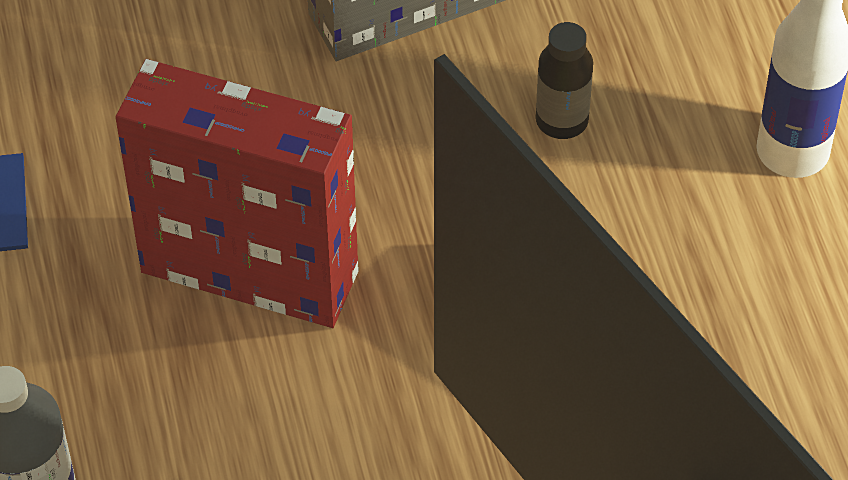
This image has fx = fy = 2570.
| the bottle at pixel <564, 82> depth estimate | 2.05 m. |
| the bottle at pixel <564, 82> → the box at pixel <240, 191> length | 0.31 m. |
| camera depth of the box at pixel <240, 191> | 1.89 m. |
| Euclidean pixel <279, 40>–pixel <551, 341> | 0.59 m. |
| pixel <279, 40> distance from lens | 2.17 m. |
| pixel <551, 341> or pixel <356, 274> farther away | Pixel <356, 274>. |
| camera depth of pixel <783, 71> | 1.99 m. |
